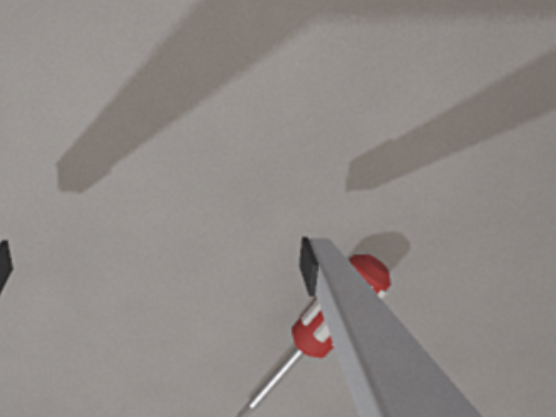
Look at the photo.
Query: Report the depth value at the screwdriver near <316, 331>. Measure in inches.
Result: ~7.3 in
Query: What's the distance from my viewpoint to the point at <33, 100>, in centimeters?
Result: ~14.8 cm
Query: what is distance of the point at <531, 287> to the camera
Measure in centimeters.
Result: ~20.9 cm
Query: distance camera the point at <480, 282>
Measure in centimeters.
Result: ~20.4 cm
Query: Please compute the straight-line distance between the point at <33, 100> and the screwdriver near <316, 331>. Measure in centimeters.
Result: ~12.0 cm
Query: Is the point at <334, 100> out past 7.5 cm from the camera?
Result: yes
